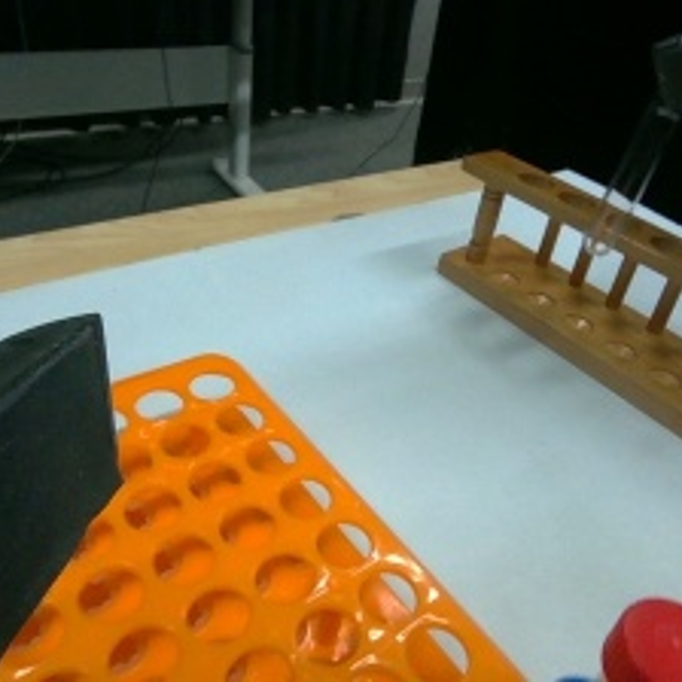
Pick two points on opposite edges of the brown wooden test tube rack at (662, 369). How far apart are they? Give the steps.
Real span ~ 8.9 cm
Edges: (608, 385), (680, 241)
Span in pixels = sqrt((680 - 608)**2 + (385 - 241)**2) = 161 px
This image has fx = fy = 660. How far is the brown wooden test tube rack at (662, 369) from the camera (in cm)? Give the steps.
Depth = focal length * real span / span in pixels = 660 * 8.9 / 161 = 36.5 cm
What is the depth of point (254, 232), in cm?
51.5
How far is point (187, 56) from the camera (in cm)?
171.2
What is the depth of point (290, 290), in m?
0.418
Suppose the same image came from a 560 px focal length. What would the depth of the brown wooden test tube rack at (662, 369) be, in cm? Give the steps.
Depth = focal length * real span / span in pixels = 560 * 8.9 / 161 = 31.0 cm
